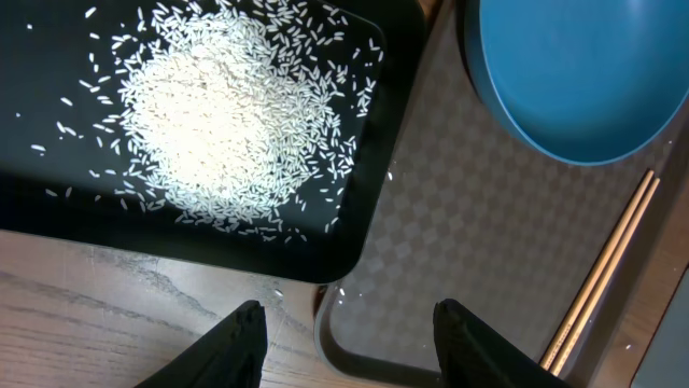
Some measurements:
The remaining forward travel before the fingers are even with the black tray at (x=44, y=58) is 136 mm.
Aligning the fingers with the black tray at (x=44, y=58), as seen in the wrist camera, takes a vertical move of 55 mm up.
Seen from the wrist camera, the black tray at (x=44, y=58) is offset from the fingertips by 169 mm left.
